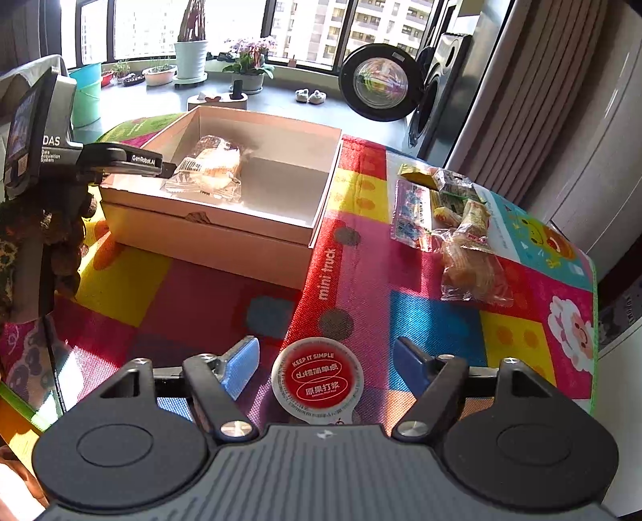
How much distance separates the camera from pixel (369, 267) (centimeters)? Answer in JSON.
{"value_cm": 28.7}
Tell me how far it is between pixel (201, 343) and pixel (305, 264). [centimeters] Answer in JSON.
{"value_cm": 10.0}
Between the cardboard box located at (225, 224) and pixel (437, 110), what's closest to the camera? Answer in JSON.
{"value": "cardboard box located at (225, 224)"}
